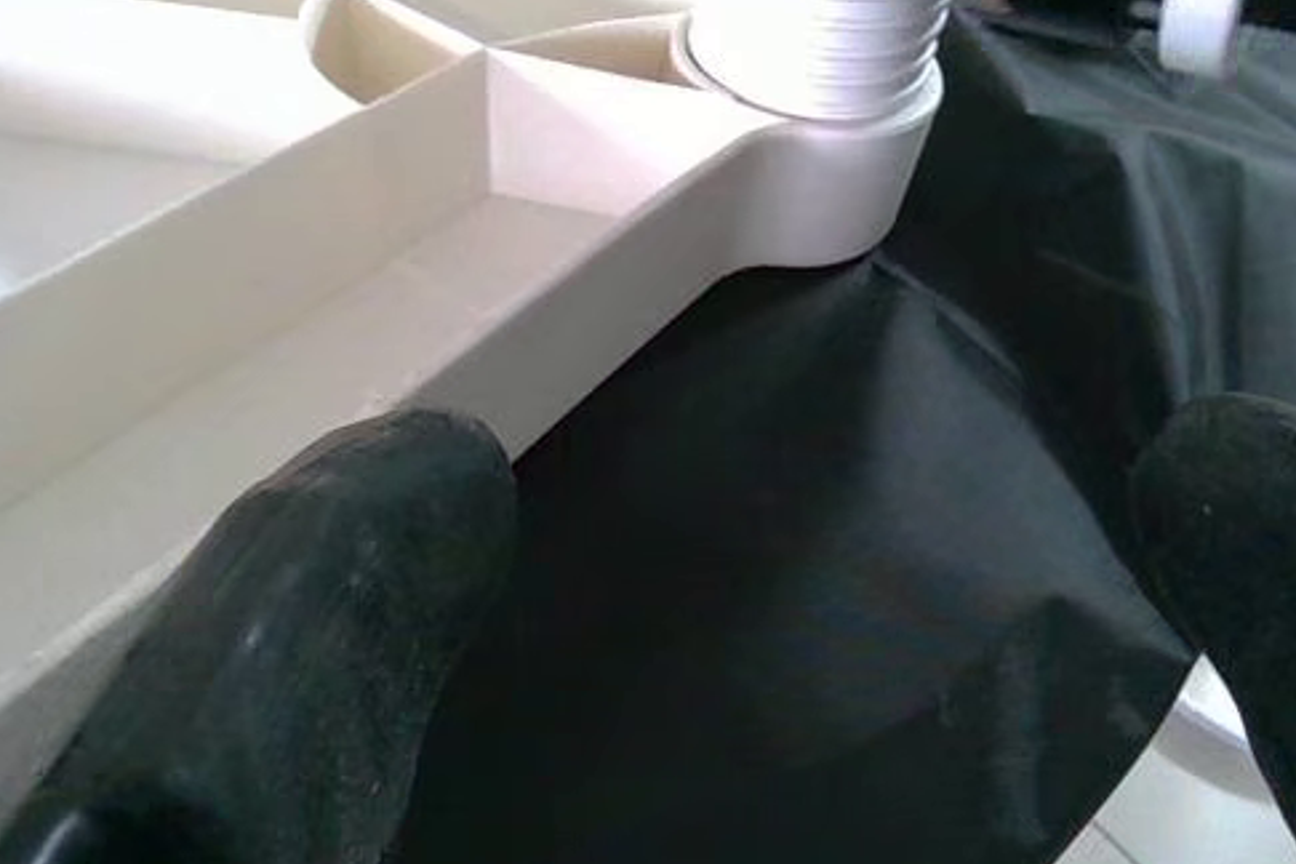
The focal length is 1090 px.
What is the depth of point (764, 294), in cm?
21.0
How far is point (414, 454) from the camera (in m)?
0.084
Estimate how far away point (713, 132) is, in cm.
17.6
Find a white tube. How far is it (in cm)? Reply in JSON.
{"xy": [817, 30], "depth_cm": 17.3}
